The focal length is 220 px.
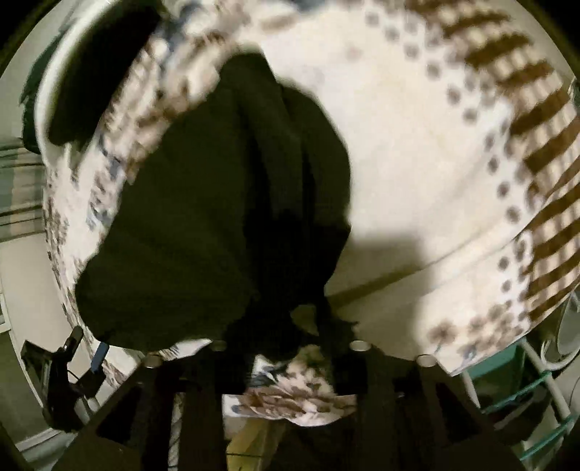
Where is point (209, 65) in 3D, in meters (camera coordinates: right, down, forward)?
(-0.078, -0.179, 0.158)

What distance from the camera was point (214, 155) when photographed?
4.63 inches

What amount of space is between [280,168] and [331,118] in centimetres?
5.9

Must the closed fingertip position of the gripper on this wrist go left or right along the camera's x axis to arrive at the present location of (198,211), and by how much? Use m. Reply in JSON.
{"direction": "left", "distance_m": 0.053}

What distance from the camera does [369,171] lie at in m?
0.129

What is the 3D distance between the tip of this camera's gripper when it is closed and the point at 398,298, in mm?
80

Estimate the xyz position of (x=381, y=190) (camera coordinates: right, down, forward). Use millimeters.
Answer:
(60, -34, 129)

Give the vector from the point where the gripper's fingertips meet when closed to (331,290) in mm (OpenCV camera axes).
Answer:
(31, -2, 29)

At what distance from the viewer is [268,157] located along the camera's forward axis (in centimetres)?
10.8

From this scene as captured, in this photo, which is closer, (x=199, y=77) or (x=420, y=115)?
(x=420, y=115)

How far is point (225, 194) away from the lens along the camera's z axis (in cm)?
11.9

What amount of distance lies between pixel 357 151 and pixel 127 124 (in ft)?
1.009

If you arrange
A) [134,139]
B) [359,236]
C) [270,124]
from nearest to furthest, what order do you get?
1. [270,124]
2. [359,236]
3. [134,139]

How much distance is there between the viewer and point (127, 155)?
0.741ft

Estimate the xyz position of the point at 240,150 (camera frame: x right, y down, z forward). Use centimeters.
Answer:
(-2.6, -5.2, 11.3)

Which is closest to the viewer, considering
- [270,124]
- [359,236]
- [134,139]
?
[270,124]

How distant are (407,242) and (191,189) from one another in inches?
5.54

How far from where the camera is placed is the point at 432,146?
108mm

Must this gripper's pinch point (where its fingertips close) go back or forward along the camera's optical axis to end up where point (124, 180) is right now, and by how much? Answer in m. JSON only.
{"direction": "forward", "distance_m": 0.108}

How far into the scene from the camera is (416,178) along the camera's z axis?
11.8 cm

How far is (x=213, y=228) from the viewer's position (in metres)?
0.123

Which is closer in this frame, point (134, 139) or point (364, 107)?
point (364, 107)

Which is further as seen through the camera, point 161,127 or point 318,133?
point 161,127

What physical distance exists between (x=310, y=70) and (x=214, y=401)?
0.618 ft

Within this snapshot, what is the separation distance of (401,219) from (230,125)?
0.119 meters

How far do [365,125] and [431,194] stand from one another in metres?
0.061

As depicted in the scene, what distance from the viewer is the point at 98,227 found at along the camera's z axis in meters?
0.304
